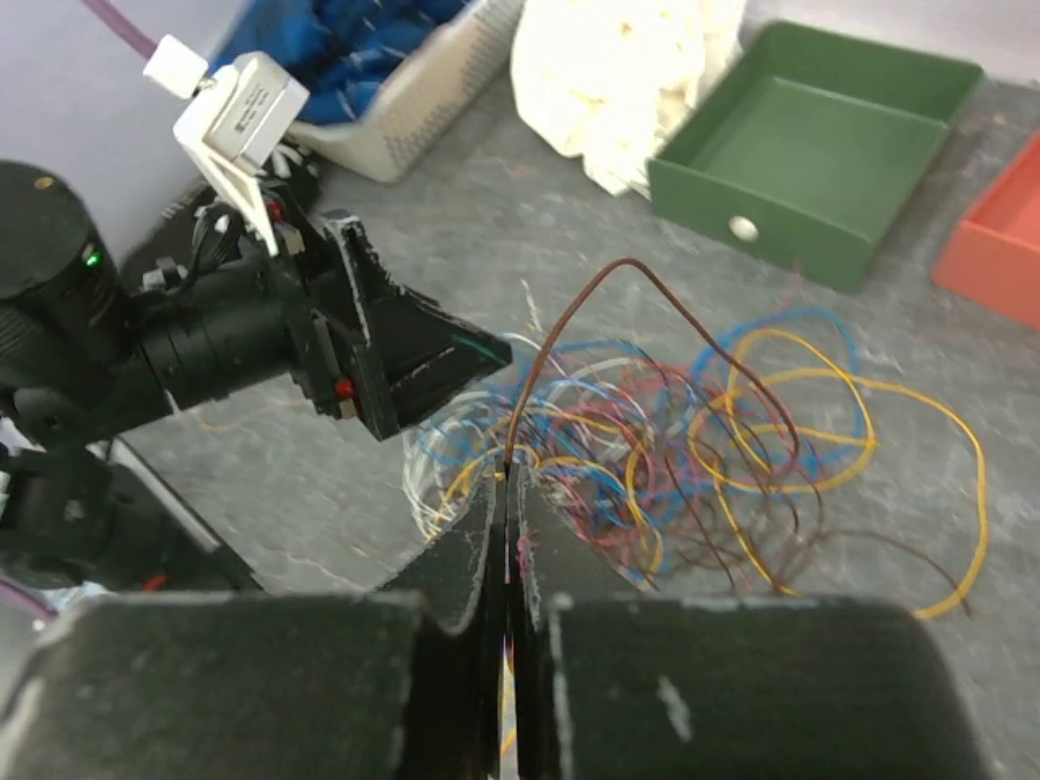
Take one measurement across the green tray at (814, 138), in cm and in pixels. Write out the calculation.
True size ≈ 18.6 cm
Edges: (719, 83), (911, 194)
Size in pixels = √((911 - 719)² + (194 - 83)²) = 222 px
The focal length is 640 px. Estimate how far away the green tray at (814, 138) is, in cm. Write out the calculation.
Depth = focal length × true size / size in pixels = 640 × 18.6 / 222 = 53.6 cm
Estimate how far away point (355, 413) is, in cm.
29.7
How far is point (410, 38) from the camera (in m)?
0.563
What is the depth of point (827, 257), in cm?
47.1
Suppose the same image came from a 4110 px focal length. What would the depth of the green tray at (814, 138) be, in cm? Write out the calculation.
Depth = focal length × true size / size in pixels = 4110 × 18.6 / 222 = 344.4 cm
